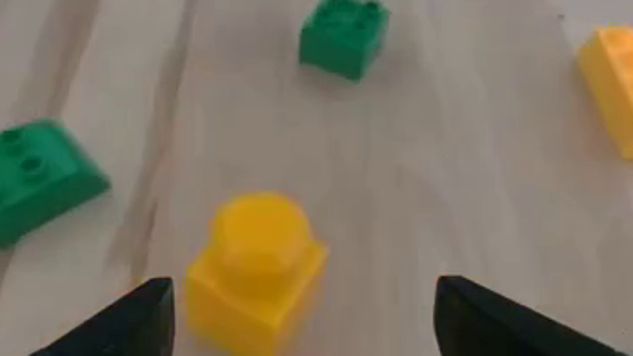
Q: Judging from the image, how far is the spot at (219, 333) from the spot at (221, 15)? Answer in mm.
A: roughly 163 mm
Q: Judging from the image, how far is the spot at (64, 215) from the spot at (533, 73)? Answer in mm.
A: roughly 207 mm
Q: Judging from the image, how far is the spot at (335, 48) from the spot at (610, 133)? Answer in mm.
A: roughly 117 mm
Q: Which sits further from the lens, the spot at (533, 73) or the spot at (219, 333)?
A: the spot at (533, 73)
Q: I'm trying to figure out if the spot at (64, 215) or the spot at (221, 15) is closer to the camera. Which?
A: the spot at (64, 215)
